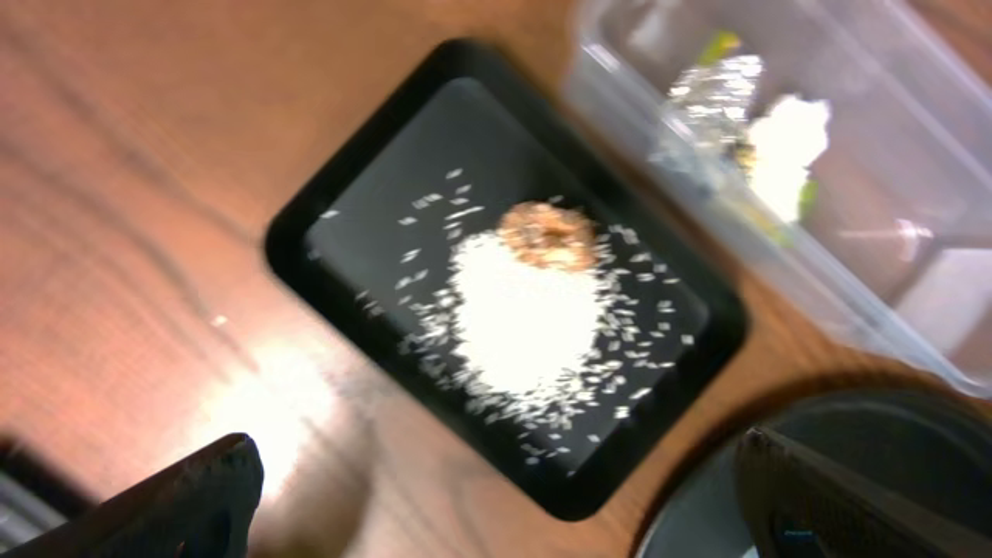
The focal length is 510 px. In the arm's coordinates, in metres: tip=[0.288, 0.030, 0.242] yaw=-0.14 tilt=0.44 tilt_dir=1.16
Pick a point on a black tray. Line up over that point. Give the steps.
Black tray: at (462, 121)
Spot straight below the gripper: (451, 318)
Offset right in the picture ≈ 0.007 m
Offset up in the picture ≈ 0.131 m
Picture right, in the arm's axes = (cos(yaw), sin(yaw)) = (cos(-0.14), sin(-0.14)) = (0.990, -0.140)
Picture up, in the arm's axes = (-sin(yaw), cos(yaw)) = (0.140, 0.990)
Move = offset right × picture right + offset up × picture up = 0.007 × (0.990, -0.140) + 0.131 × (0.140, 0.990) = (0.025, 0.129) m
Target = tip + move = (0.288, 0.030) + (0.025, 0.129) = (0.313, 0.159) m
Length of the move = √(0.025² + 0.129²) = 0.131 m
Lined up already (within 0.02 m)? 0.131 ≥ 0.02, so no
